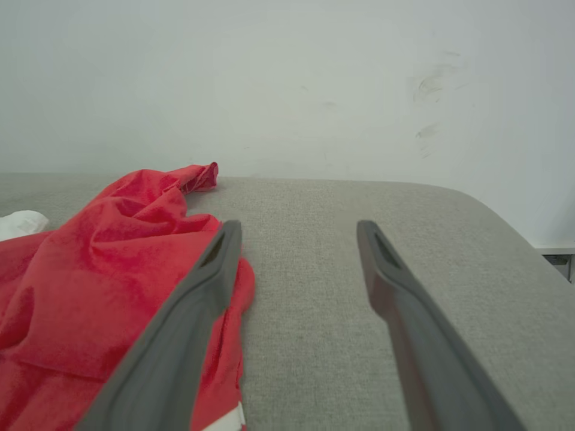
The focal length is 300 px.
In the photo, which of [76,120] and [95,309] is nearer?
[95,309]

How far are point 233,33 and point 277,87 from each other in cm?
11.0

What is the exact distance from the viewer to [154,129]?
563 mm

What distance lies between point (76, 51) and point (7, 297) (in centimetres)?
48.9

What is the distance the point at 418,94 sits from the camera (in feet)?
1.749

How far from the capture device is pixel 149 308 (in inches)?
7.08

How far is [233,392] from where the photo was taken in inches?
6.28

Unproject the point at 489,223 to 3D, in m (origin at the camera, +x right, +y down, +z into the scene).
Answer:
(0.246, 0.010, 0.344)

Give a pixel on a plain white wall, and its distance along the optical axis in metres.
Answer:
(298, 78), 0.518 metres

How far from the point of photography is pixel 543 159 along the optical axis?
609mm

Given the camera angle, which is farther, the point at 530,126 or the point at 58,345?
the point at 530,126

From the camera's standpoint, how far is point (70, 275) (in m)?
0.180

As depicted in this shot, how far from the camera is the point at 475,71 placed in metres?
0.511

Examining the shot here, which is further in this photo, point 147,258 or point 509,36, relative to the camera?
point 509,36

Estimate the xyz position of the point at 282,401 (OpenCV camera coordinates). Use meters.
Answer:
(-0.003, 0.107, 0.168)

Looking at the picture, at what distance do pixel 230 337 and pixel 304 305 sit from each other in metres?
0.066

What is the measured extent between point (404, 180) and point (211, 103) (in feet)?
1.405

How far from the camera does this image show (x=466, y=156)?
60.4cm
